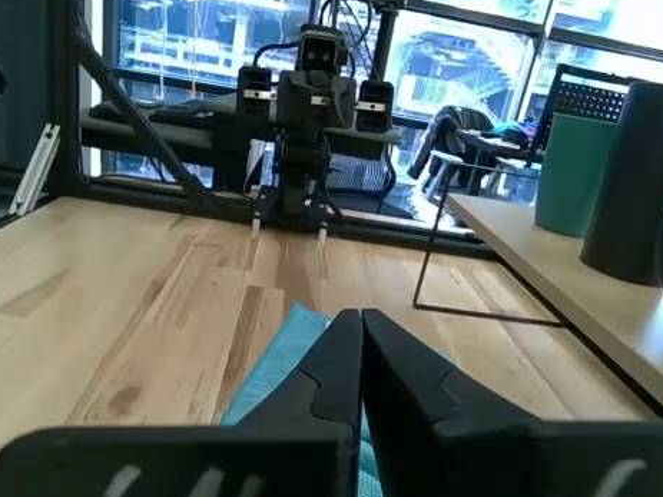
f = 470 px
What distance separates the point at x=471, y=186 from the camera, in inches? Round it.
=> I'd say 130in.
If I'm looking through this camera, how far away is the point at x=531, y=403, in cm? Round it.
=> It's 43cm away.
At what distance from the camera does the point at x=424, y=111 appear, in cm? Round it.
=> Roughly 375cm.
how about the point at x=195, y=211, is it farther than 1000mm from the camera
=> no
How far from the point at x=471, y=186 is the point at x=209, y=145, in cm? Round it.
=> About 256cm, straight-line.
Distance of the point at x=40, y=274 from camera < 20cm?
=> no
